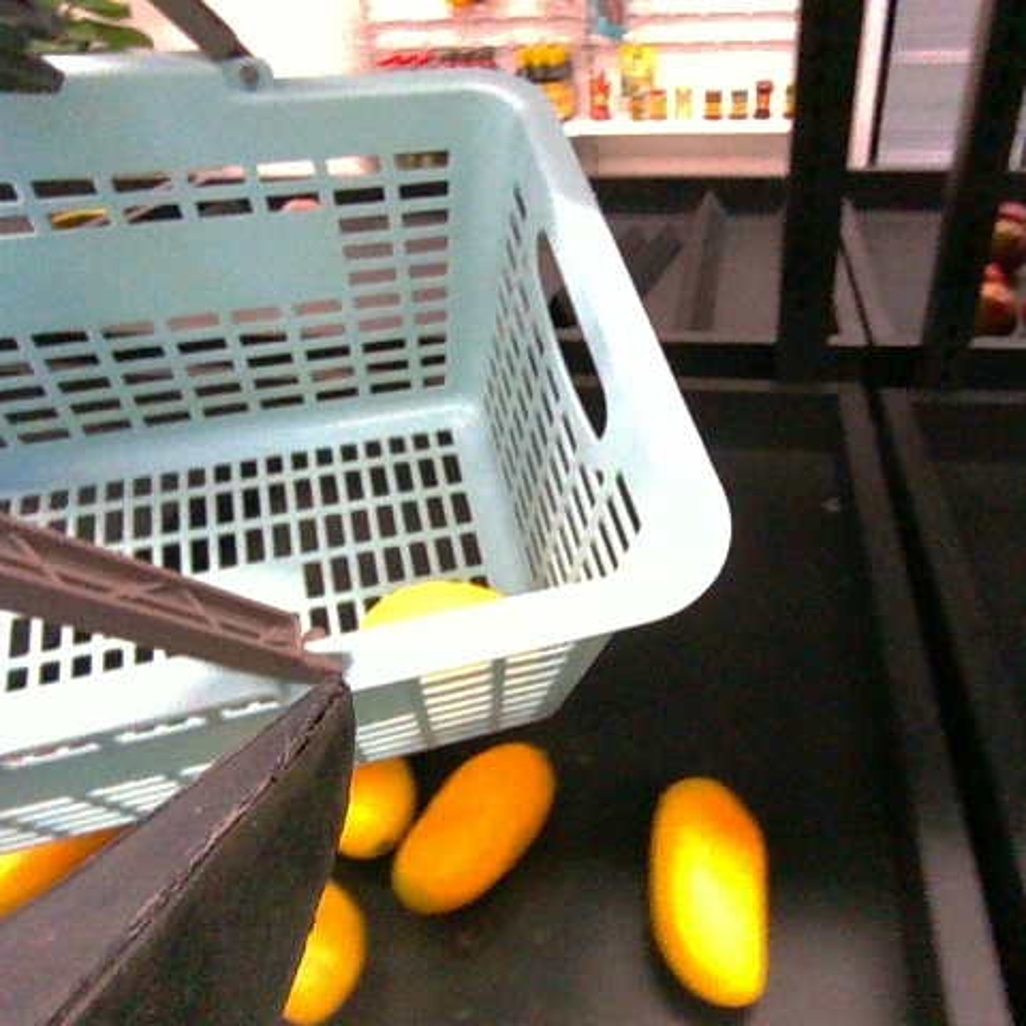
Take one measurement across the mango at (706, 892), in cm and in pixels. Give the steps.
Actual size ≈ 6.1 cm
Edges: (648, 892), (768, 892)
Size in the image = 768 − 648 = 120 px
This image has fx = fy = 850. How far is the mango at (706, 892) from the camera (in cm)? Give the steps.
Depth = focal length × actual size ÷ size in the image = 850 × 6.1 ÷ 120 = 43.2 cm
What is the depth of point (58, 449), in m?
0.448
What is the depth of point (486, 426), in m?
0.499
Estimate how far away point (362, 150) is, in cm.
38.2
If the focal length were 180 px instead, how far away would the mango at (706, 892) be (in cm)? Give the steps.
Depth = focal length × actual size ÷ size in the image = 180 × 6.1 ÷ 120 = 9.2 cm
